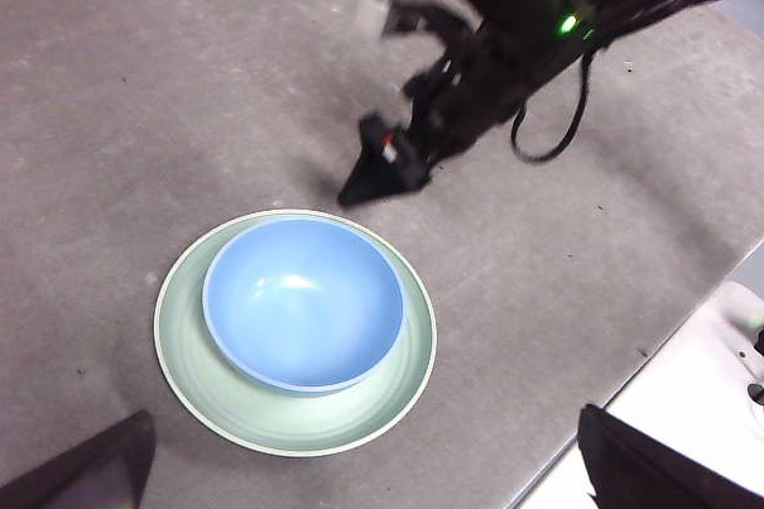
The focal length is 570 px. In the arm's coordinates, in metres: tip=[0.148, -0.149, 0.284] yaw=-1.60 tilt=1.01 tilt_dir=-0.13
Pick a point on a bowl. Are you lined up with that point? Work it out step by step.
Bowl: at (303, 305)
Going straight down, the gripper lands: below the image
Offset right in the image ≈ -0.011 m
Offset up in the image ≈ 0.200 m
Image right, in the arm's axes = (cos(yaw), sin(yaw)) = (cos(-1.60), sin(-1.60)) = (-0.029, -1.000)
Image up, in the arm's axes = (-sin(yaw), cos(yaw)) = (1.000, -0.029)
Move = offset right · image right + offset up · image up = -0.011 · (-0.029, -1.000) + 0.200 · (1.000, -0.029) = (0.200, 0.005) m
Goal = tip + move = (0.148, -0.149) + (0.200, 0.005) = (0.348, -0.144) m
Length of the move = √(0.200² + 0.005²) = 0.200 m
Lined up (within 0.02 m)? 0.200 ≥ 0.02, so no
